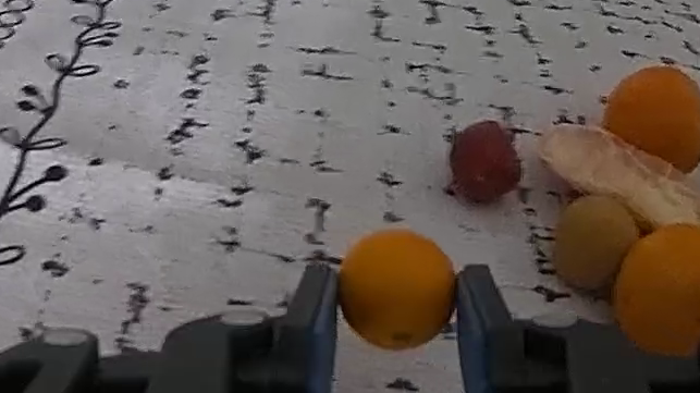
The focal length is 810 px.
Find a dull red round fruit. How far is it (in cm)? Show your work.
Location: (484, 158)
Opposite edges: (471, 125), (495, 200)
Apparent span = √((495 − 471)² + (200 − 125)²) = 79 px
Actual span ≈ 2.4 cm
Depth = focal length × actual span / apparent span = 810 × 2.4 / 79 = 24.6 cm
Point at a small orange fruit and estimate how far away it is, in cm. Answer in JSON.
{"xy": [684, 286], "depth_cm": 19.8}
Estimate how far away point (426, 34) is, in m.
0.332
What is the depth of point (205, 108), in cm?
25.7
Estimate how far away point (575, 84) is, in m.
0.322
